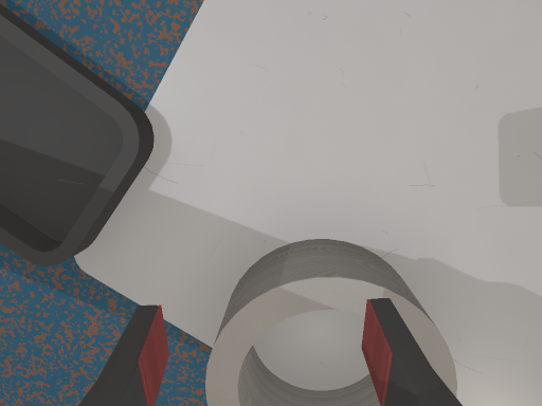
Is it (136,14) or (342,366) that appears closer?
(136,14)

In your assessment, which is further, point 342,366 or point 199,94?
point 342,366

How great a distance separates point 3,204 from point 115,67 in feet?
0.306

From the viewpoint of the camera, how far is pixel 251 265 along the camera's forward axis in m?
0.193

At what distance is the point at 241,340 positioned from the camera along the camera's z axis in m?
0.149

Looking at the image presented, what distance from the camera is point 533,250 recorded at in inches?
7.20

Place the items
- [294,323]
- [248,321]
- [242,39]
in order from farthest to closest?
[294,323] → [242,39] → [248,321]

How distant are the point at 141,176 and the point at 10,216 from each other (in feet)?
0.231

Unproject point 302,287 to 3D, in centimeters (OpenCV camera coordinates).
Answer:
(1.2, 3.3, 14.3)

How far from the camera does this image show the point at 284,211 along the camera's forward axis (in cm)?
18.6

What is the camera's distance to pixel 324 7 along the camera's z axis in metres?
0.165

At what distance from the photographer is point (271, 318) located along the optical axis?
0.480 ft

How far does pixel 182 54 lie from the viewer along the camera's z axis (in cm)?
17.3

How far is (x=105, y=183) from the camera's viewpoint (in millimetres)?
169

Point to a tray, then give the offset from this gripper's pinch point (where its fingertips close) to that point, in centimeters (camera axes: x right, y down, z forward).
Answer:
(60, 147), offset (-10.3, -7.1, 5.5)

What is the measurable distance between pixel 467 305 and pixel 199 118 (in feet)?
0.547

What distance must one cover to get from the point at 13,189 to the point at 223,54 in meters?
0.128

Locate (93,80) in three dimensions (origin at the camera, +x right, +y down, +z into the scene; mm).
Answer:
(-79, -55, 164)
